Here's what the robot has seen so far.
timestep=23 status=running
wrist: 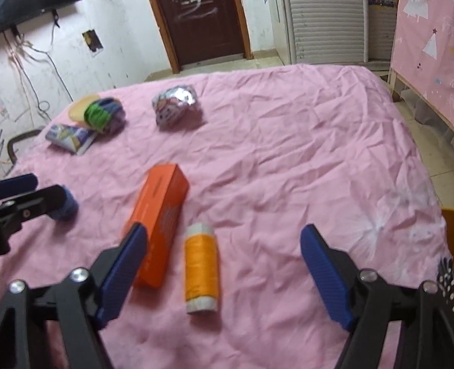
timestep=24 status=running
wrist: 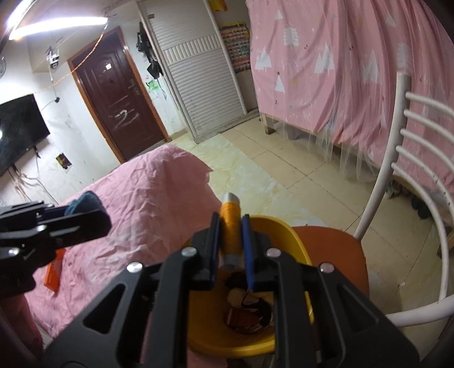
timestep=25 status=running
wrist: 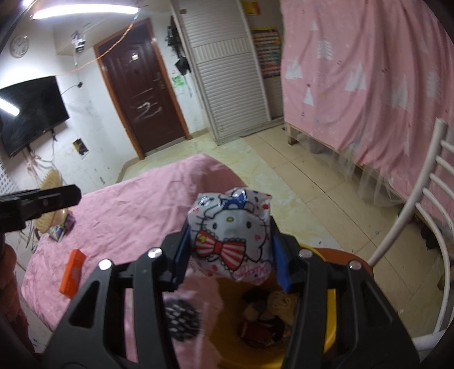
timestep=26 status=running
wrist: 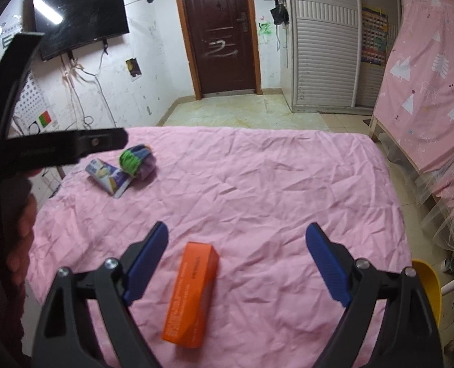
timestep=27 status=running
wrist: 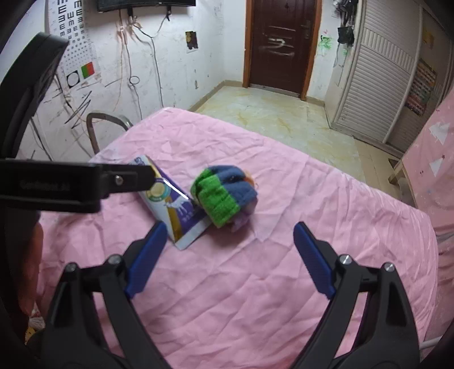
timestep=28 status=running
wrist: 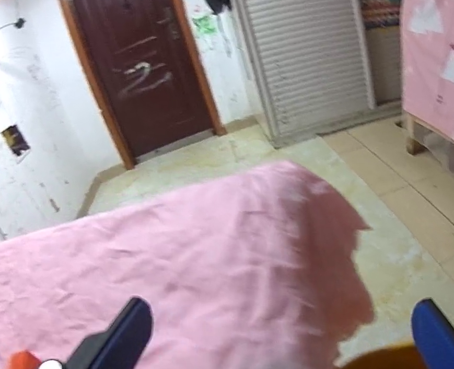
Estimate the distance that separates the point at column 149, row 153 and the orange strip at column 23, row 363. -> approximately 264.7 cm
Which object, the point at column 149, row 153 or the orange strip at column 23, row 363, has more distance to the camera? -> the point at column 149, row 153
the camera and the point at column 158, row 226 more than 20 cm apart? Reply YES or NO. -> YES
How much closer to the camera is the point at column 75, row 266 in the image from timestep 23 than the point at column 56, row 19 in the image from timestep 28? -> 190.9 cm
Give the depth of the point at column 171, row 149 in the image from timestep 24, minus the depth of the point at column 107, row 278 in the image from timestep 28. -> 11.5 cm
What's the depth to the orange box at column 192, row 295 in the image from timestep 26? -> approximately 12.5 cm
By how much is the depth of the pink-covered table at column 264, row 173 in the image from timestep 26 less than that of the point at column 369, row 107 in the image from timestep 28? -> 182.1 cm
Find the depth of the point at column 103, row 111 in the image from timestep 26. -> approximately 110.3 cm
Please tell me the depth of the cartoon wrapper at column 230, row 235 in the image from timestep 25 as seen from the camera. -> approximately 8.8 cm
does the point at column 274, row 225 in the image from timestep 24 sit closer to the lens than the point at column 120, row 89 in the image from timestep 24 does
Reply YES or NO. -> YES
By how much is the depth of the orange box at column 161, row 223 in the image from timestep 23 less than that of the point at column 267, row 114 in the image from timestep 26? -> 175.6 cm
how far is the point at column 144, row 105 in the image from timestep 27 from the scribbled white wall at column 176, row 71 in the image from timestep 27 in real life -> approximately 46.6 cm
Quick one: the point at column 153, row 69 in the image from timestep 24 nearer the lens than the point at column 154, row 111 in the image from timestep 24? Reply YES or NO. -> YES
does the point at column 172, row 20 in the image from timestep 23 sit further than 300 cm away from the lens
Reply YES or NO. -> NO
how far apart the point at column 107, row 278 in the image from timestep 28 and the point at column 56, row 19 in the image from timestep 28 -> approximately 261.2 cm
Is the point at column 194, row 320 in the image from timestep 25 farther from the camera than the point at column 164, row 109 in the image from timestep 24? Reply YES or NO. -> NO
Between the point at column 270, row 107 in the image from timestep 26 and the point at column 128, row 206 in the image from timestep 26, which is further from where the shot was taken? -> the point at column 270, row 107 in the image from timestep 26
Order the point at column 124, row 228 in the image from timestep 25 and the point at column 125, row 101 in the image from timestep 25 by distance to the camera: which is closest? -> the point at column 124, row 228 in the image from timestep 25
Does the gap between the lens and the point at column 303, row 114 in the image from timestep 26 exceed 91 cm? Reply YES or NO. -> YES
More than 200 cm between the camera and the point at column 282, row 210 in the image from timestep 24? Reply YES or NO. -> NO
